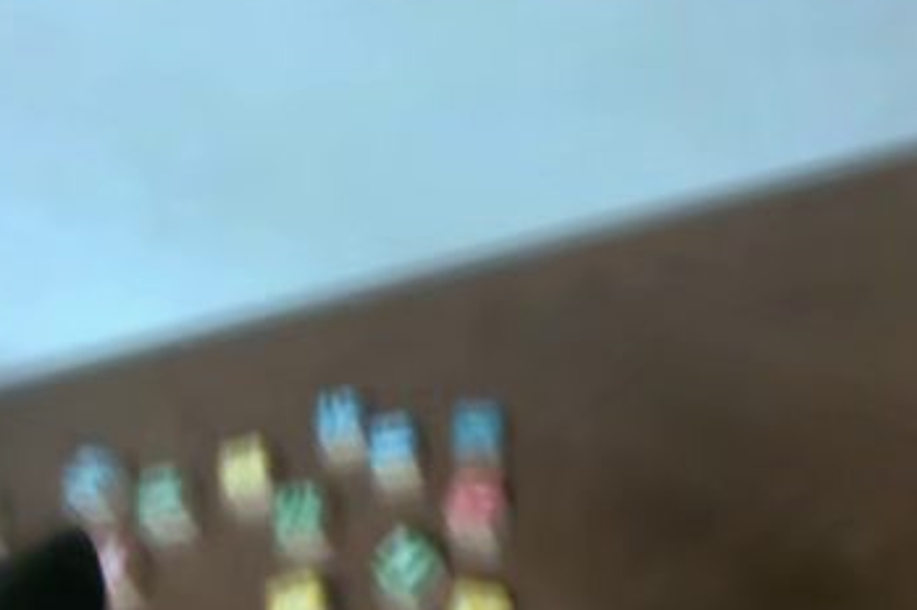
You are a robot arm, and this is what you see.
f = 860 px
**What's the planar correction from the current tool axis to the yellow-faced cube at [479, 606]?
1. 18 mm to the left; 291 mm down
2. 18 mm to the left; 291 mm up**
1. 18 mm to the left; 291 mm down

**Along the line the hand is pointing, how far ahead of the fingertips does the yellow-faced cube at [479, 606] lie?
1. 149 mm
2. 273 mm
3. 82 mm**
2. 273 mm

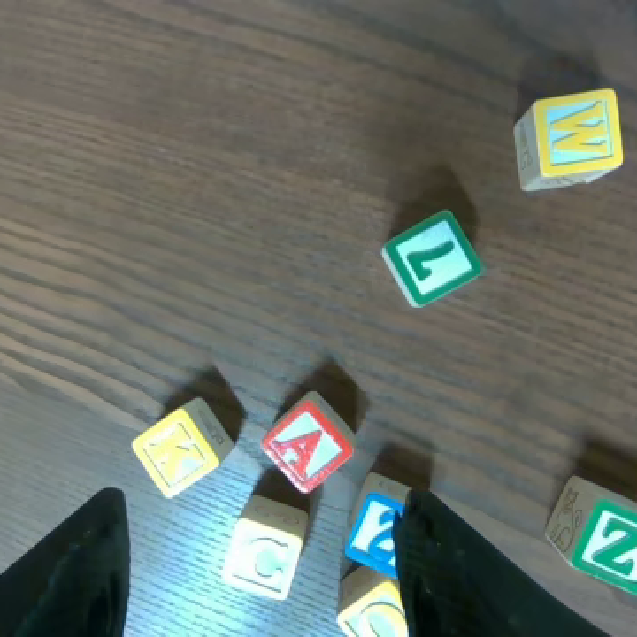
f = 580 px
**What's the planar correction from the current tool axis to the block at [568, 138]?
1. 120 mm to the left; 38 mm down
2. 120 mm to the right; 38 mm down
3. 120 mm to the right; 38 mm up
4. 120 mm to the left; 38 mm up**
3. 120 mm to the right; 38 mm up

**Along the line the hand is pointing, how far ahead of the fingertips does the block at [568, 138] lie?
1. 108 mm
2. 158 mm
3. 74 mm
4. 50 mm**
2. 158 mm

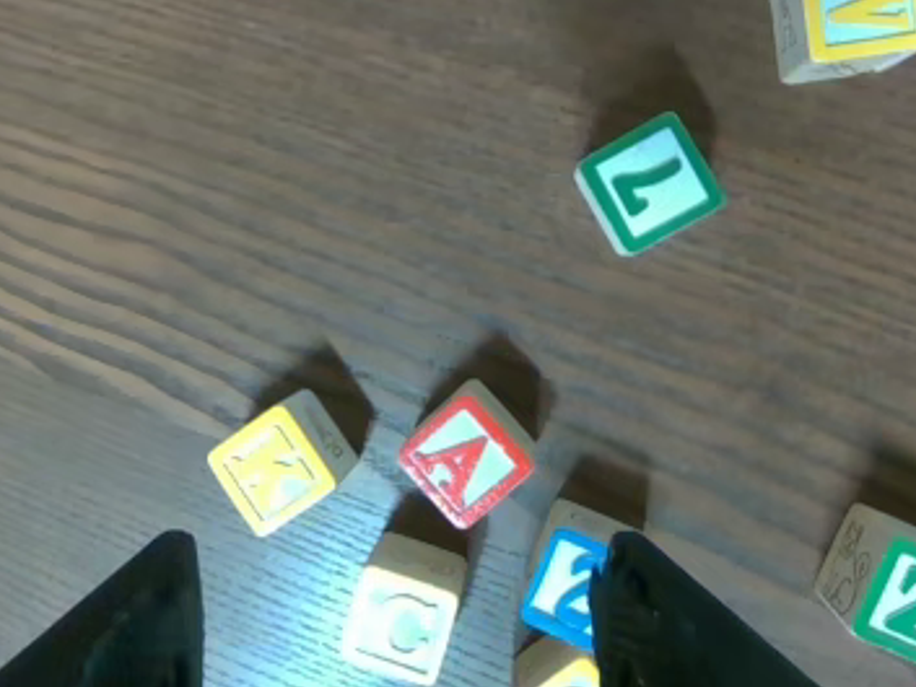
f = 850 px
**What's the planar correction from the current tool axis to the wooden cube at [403, 607]?
1. 4 mm to the right; 120 mm down
2. 4 mm to the right; 120 mm up**
1. 4 mm to the right; 120 mm down

**Along the line the hand is pointing, how far ahead of the fingertips does the wooden cube at [403, 607] lie?
1. 25 mm
2. 107 mm
3. 52 mm
4. 12 mm**
2. 107 mm

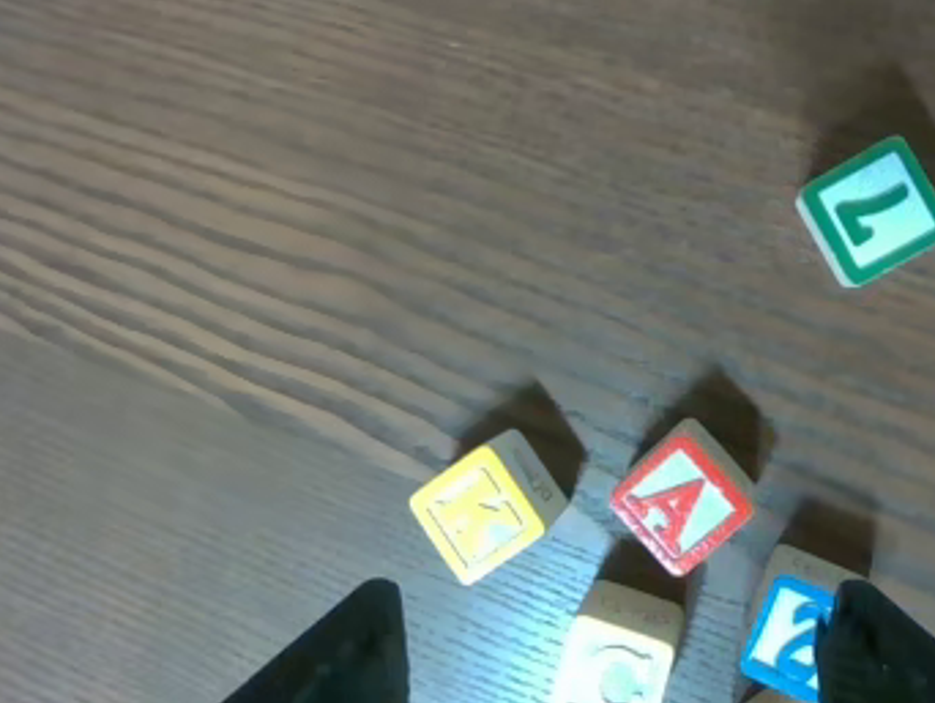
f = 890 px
**What's the planar correction from the current tool axis to the wooden cube at [619, 646]?
1. 4 mm to the right; 116 mm down
2. 4 mm to the right; 116 mm up**
1. 4 mm to the right; 116 mm down

**Along the line the hand is pointing, how far ahead of the fingertips does the yellow-faced cube at [493, 499] lie?
1. 187 mm
2. 268 mm
3. 131 mm**
3. 131 mm

